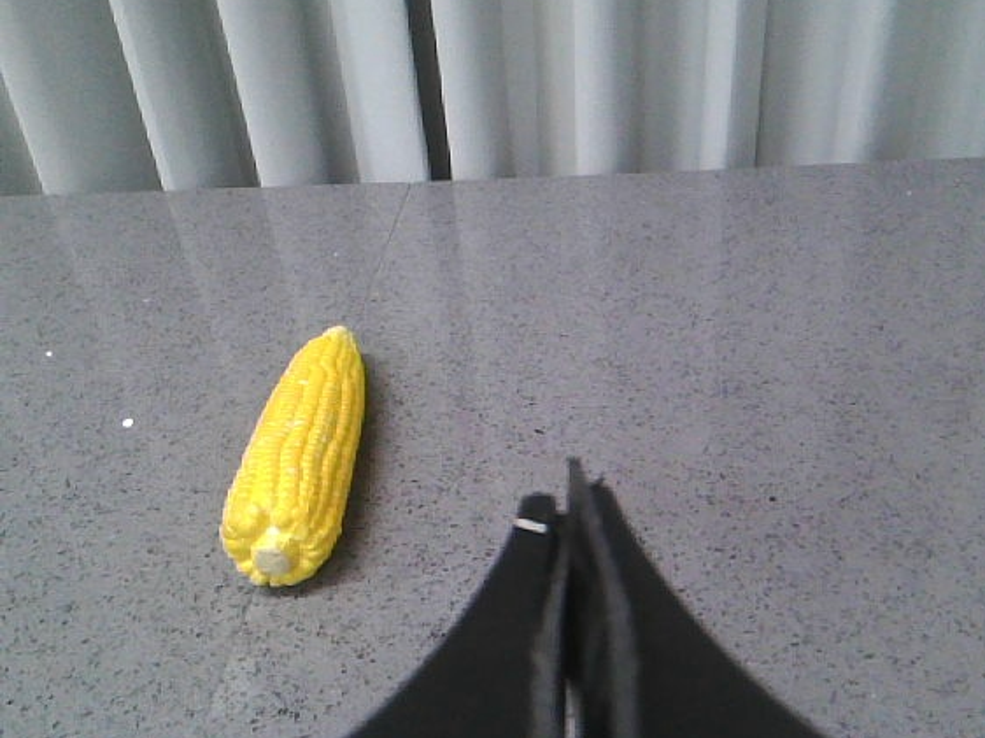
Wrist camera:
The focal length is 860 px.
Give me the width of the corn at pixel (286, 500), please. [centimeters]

Just about 4.7 centimeters.

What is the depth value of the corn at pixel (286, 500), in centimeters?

The corn at pixel (286, 500) sits about 36.2 centimeters away.

